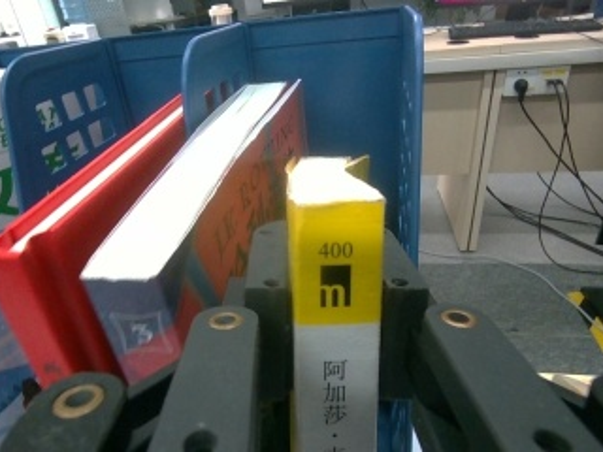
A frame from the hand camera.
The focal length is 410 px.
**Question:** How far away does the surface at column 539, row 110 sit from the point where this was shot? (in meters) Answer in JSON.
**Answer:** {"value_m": 1.29}

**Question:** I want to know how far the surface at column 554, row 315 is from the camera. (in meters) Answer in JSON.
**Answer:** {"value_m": 1.30}

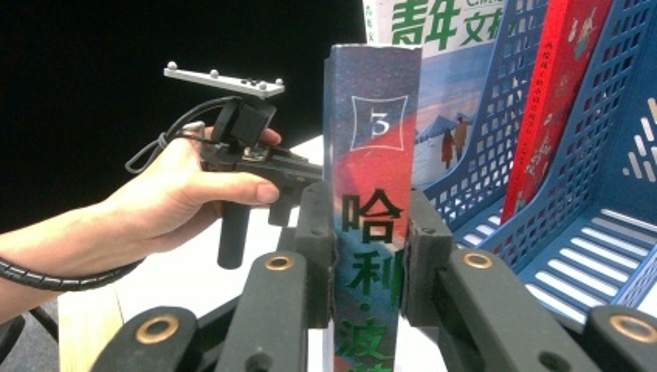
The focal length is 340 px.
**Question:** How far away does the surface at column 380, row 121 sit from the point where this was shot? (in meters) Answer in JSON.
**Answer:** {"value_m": 0.07}

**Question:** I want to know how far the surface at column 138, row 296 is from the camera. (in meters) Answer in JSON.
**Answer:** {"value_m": 0.39}

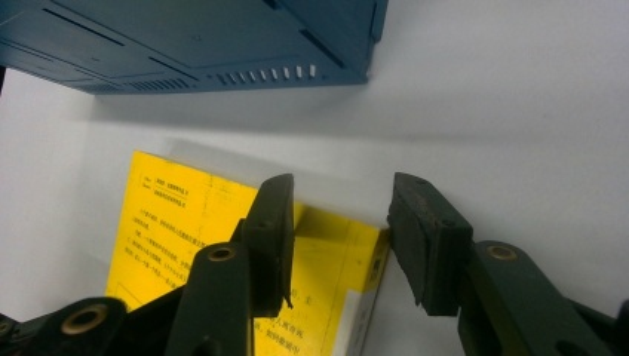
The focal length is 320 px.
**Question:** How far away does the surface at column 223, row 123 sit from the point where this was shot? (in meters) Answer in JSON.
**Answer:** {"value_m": 0.17}

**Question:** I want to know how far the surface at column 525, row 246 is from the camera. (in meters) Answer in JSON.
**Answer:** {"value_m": 0.09}

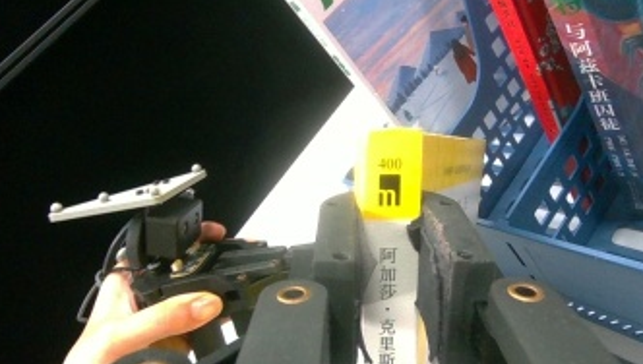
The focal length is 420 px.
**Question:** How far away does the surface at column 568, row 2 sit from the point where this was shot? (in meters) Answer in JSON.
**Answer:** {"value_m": 0.18}

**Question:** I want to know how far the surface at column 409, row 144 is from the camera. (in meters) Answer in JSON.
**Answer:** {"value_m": 0.10}

